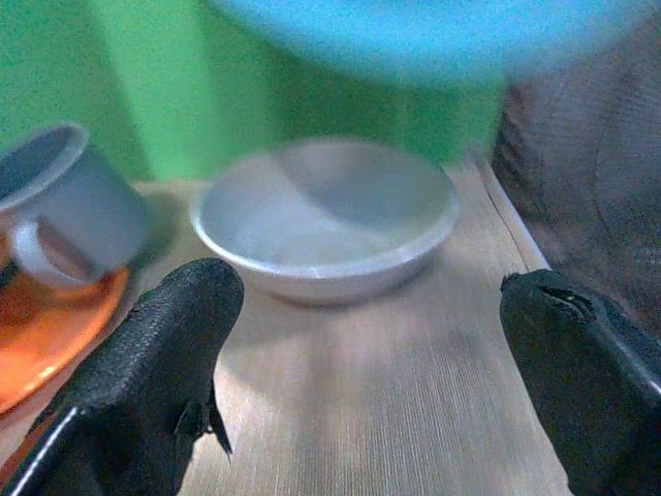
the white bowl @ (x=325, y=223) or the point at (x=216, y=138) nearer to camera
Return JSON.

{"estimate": "white bowl @ (x=325, y=223)"}

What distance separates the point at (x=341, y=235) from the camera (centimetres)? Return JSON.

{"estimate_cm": 30.7}

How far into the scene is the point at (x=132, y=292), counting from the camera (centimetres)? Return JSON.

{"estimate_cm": 27.9}

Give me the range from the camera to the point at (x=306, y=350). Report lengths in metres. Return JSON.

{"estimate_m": 0.237}

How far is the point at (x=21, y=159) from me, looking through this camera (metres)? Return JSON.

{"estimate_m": 0.273}

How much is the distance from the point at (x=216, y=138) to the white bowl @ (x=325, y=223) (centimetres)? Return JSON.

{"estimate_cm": 13.2}

